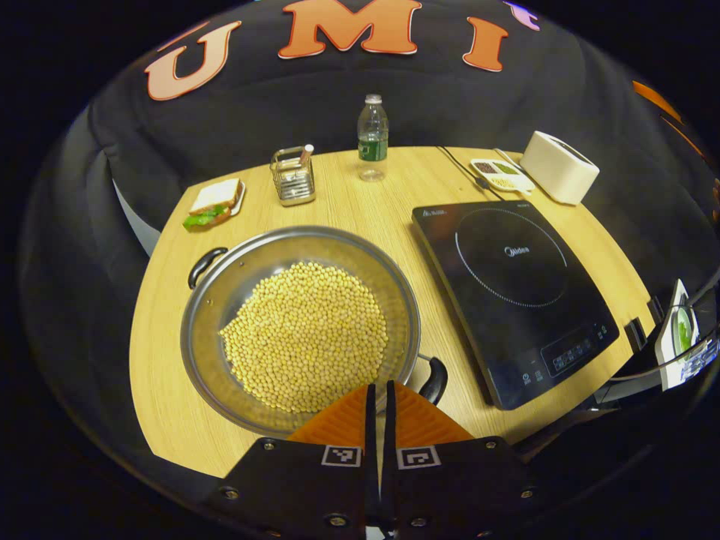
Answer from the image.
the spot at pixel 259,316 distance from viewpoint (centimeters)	28.2
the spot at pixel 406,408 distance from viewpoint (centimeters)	9.8
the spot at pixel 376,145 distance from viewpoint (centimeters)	41.3
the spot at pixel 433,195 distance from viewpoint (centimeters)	45.3
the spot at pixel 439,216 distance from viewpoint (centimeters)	34.2
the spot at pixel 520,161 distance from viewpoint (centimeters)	51.2
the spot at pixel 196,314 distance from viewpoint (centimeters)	23.5
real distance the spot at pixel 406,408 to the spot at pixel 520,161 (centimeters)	74.6
